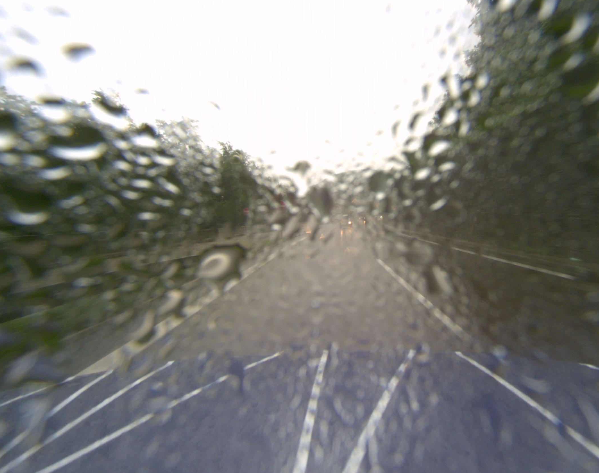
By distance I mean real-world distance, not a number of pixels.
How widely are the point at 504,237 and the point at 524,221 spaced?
113 centimetres

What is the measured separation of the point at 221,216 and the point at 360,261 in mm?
27403

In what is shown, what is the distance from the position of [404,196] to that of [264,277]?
29096 millimetres

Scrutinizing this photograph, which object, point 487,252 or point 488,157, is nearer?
point 487,252

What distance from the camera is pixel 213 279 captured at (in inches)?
299

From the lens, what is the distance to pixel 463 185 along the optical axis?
581 inches

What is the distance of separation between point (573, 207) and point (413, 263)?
16.6 ft

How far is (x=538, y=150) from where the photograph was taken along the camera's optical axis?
9.01m

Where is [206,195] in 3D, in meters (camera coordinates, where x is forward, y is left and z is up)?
(32.61, 11.06, 5.08)

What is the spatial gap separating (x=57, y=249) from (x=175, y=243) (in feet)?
23.6

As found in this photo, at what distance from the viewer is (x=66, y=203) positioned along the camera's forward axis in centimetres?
1702

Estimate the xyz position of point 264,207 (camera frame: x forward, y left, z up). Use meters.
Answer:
(49.75, 6.28, 5.66)

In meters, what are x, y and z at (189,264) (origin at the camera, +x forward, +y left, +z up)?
(7.05, 2.77, -0.71)

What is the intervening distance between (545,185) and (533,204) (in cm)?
75

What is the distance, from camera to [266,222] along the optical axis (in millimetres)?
42210

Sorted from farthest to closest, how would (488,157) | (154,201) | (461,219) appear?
(154,201) > (461,219) > (488,157)

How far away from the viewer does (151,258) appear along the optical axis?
45.7ft

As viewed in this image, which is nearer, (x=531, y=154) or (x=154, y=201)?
(x=531, y=154)

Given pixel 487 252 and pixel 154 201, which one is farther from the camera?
pixel 154 201

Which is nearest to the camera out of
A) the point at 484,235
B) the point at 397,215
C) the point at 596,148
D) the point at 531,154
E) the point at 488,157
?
the point at 596,148

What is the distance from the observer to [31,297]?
7108mm

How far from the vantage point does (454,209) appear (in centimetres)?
1531

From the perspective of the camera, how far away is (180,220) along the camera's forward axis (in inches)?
1066
